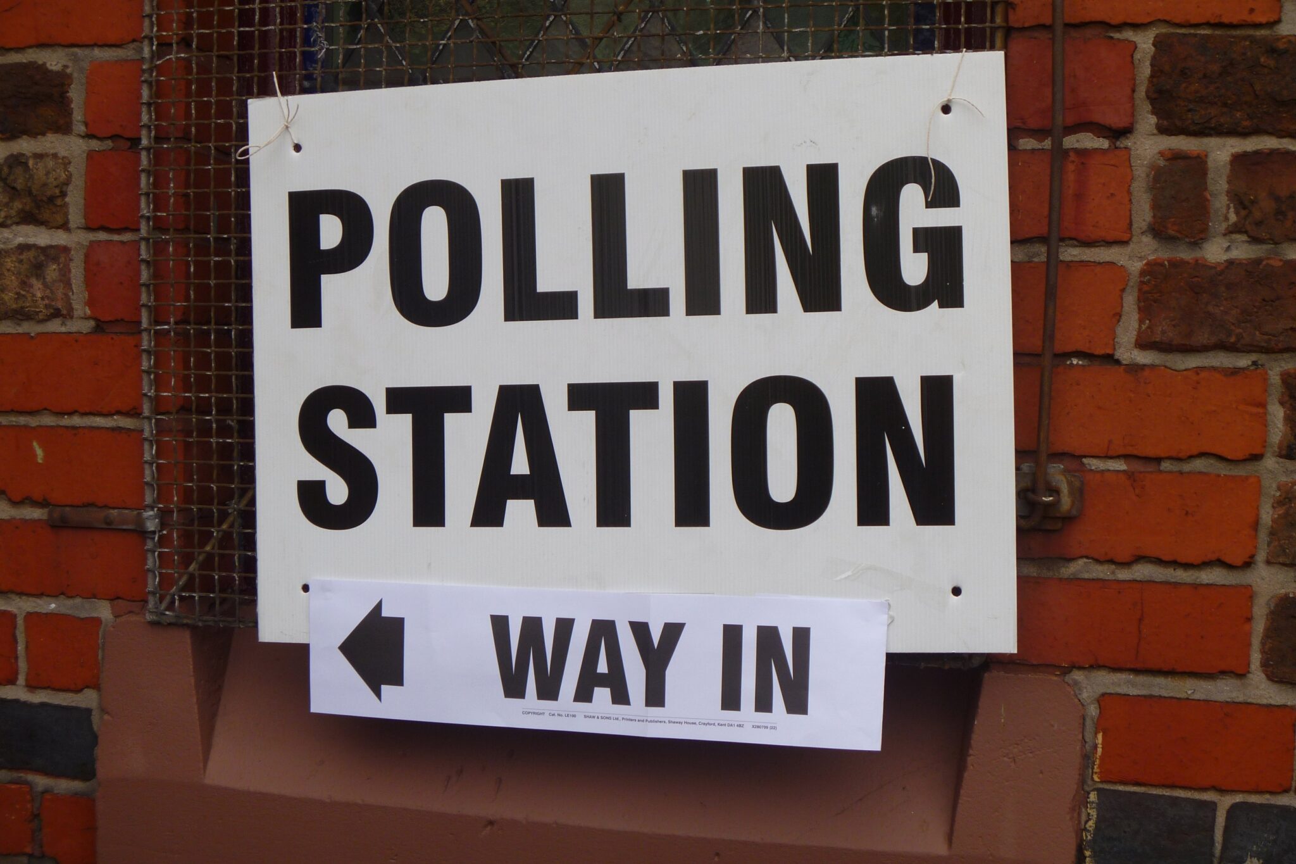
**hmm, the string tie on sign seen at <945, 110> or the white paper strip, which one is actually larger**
It's the white paper strip.

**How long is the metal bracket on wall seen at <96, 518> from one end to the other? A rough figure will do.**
Estimated 9 cm.

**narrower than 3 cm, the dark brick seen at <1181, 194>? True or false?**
False

